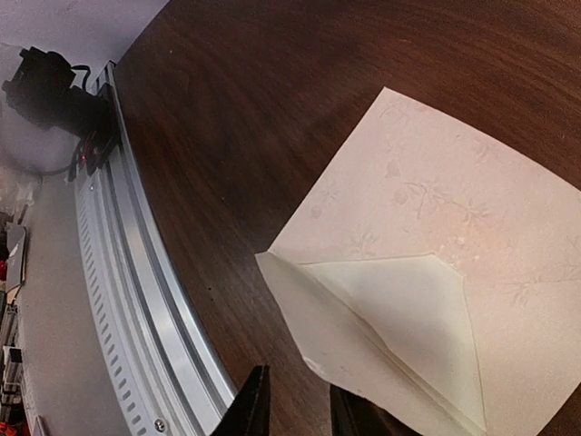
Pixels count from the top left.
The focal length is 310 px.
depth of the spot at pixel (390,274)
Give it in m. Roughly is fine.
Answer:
0.13 metres.
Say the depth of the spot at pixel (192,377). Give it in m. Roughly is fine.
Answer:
0.17 metres.
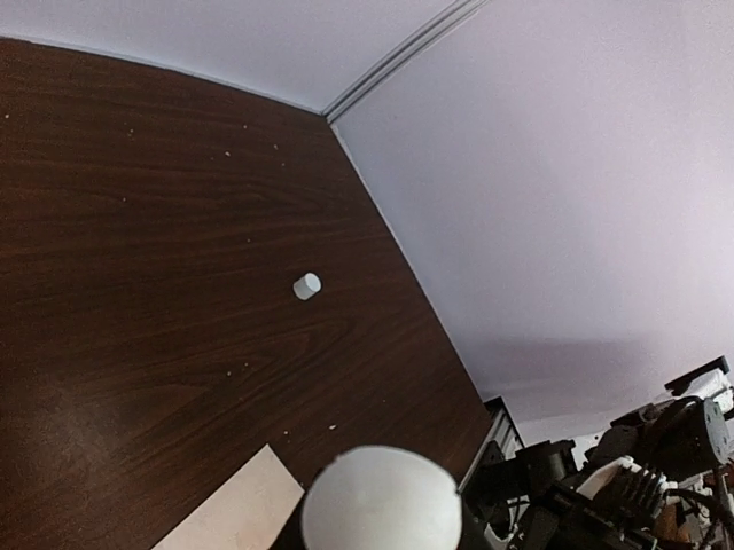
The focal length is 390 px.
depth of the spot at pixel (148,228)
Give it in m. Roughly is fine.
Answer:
0.31 metres.
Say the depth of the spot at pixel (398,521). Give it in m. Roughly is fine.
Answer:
0.07 metres.
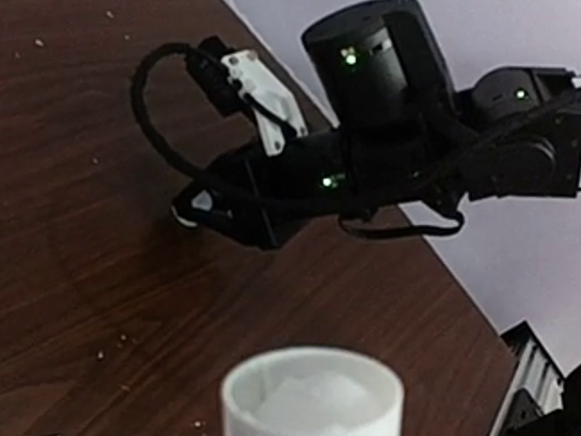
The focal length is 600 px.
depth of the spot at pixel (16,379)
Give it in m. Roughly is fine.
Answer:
0.30 metres.
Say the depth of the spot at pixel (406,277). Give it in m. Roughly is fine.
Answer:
0.63 metres.
